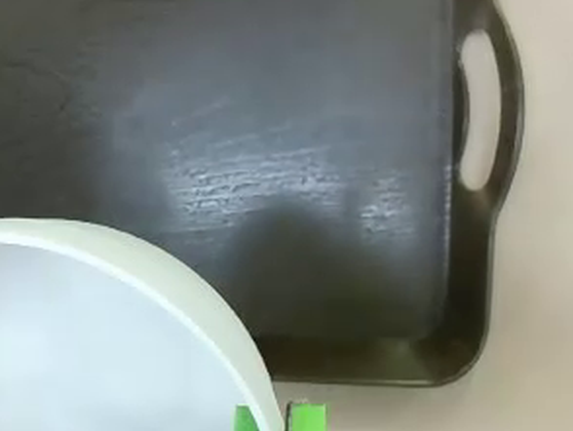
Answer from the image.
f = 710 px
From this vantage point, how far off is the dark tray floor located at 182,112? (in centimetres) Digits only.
39
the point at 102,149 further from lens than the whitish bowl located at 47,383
Yep
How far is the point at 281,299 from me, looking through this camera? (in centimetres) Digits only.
38
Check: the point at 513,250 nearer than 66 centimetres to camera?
Yep
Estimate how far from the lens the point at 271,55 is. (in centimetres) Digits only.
38
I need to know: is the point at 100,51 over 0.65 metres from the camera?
Nope
